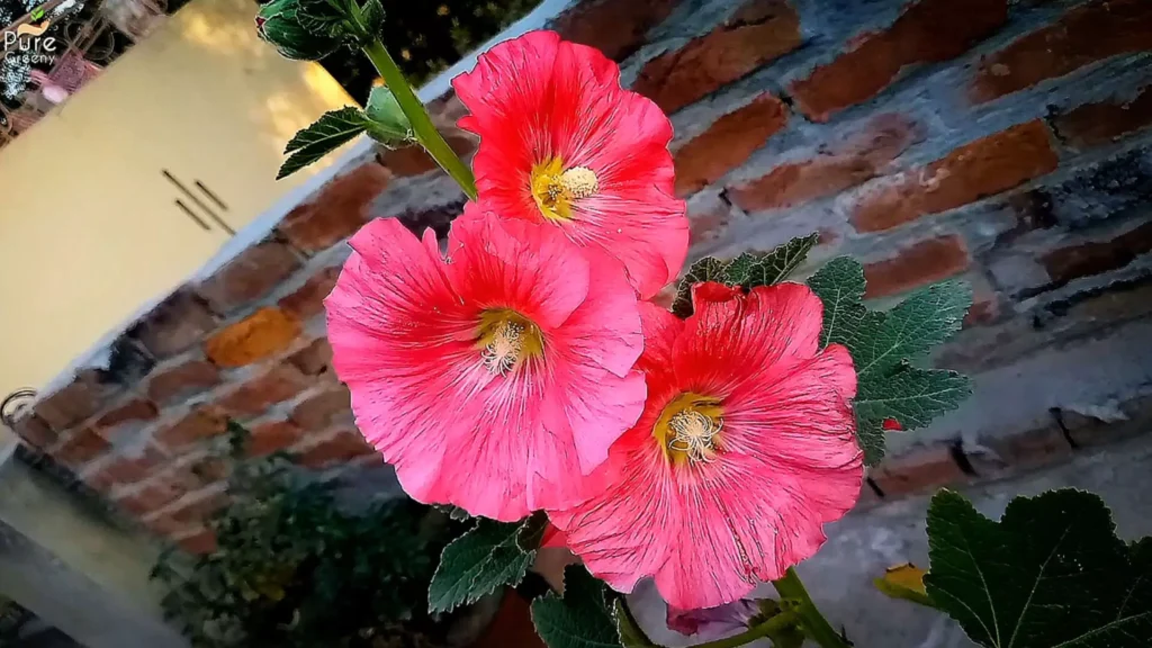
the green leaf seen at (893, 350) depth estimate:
376 mm
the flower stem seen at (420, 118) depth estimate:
337 mm
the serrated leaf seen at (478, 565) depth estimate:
352 mm
